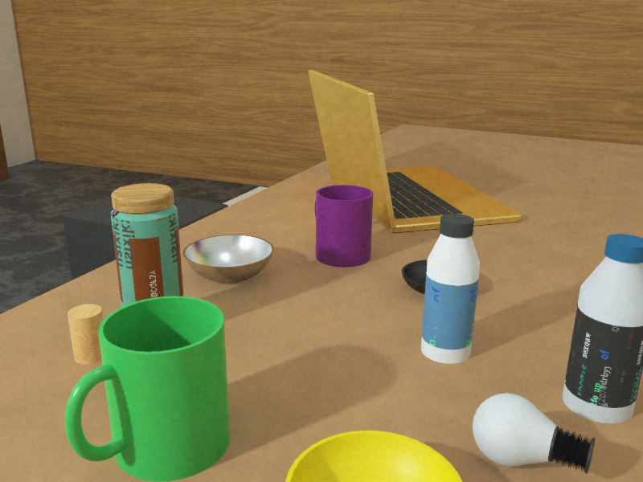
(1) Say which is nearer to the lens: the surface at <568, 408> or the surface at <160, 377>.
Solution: the surface at <160, 377>
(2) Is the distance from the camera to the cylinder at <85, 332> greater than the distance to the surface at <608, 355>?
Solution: yes
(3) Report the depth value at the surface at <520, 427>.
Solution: 0.439 m
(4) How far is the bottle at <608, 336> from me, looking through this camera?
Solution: 0.488 m
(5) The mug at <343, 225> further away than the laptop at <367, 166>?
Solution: no
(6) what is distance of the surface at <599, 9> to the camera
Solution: 2.594 m
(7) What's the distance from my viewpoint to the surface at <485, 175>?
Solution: 1.253 m
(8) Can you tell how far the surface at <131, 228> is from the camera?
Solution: 0.583 m
